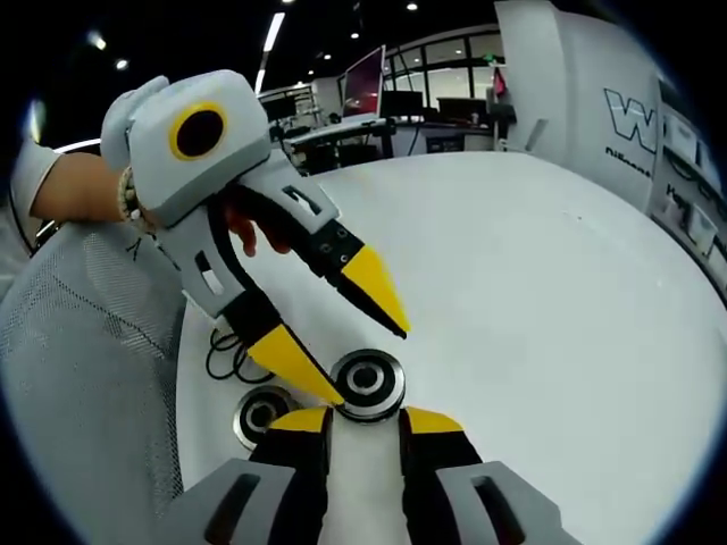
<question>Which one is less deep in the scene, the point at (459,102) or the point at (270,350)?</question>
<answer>the point at (270,350)</answer>
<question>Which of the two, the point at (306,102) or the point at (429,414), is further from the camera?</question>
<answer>the point at (306,102)</answer>
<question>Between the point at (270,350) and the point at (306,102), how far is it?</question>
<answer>5920 millimetres</answer>
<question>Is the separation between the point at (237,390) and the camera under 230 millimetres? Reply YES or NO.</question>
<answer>YES</answer>
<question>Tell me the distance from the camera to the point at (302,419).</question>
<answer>87 millimetres</answer>
